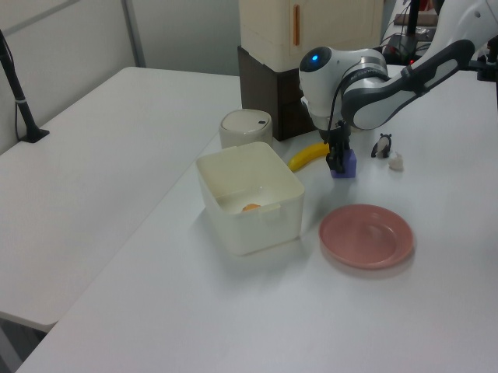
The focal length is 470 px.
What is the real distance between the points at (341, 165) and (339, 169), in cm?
2.2
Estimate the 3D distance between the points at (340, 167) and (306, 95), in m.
0.23
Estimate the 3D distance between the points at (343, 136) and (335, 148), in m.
0.04
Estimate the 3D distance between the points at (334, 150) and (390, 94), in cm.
26.8
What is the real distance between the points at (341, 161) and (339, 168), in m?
0.02
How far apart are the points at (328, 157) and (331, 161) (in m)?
0.01
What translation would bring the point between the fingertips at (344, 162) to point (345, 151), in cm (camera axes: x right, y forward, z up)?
0.6, 1.1, 2.7
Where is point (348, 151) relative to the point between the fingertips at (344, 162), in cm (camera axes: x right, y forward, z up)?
1.1, 0.5, 2.9
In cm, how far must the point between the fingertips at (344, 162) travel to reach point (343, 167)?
4.6
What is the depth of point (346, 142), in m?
1.21
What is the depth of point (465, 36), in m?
0.82
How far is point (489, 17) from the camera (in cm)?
80.9
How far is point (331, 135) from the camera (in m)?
1.10
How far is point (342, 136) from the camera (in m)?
1.10
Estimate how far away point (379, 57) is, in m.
0.97
